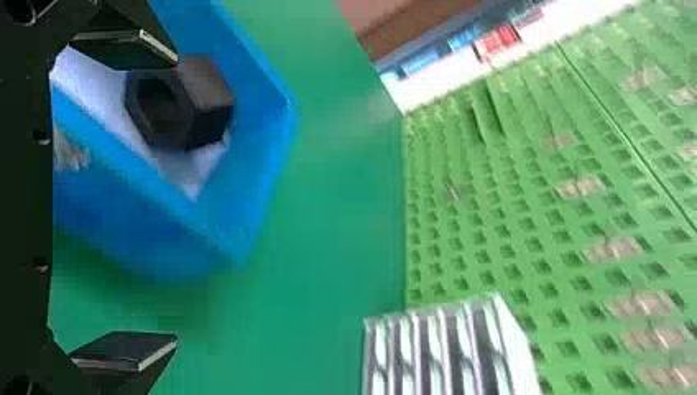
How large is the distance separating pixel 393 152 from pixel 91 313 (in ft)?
2.79

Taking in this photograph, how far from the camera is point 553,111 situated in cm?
86.6

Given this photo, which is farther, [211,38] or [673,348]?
[673,348]

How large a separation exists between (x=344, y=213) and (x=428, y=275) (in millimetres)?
255

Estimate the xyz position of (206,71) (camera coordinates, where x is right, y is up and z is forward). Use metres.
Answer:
(-0.140, 0.126, 0.344)

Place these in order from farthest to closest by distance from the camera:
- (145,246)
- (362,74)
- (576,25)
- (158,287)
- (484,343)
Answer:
1. (576,25)
2. (362,74)
3. (484,343)
4. (158,287)
5. (145,246)

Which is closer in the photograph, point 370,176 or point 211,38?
point 211,38

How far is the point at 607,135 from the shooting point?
737mm

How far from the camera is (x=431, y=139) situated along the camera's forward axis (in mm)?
1071

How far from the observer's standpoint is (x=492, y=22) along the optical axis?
245.4cm

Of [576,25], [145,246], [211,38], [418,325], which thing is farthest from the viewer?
[576,25]

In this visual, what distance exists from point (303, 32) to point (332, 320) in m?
0.60

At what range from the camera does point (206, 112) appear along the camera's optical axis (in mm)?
331

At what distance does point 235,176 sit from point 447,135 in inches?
31.48

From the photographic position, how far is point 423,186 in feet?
3.15

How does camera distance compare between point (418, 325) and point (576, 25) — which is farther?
point (576, 25)

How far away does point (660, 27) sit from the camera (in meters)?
0.84

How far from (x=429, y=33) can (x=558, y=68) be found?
176.8 cm

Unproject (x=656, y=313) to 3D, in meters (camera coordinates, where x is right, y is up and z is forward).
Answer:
(0.443, -0.163, 0.507)

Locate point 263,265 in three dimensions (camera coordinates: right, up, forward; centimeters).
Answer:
(-10.6, -8.0, 43.5)

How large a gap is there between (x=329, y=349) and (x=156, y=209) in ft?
1.11

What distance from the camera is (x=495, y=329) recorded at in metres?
0.46

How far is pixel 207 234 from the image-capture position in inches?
10.06
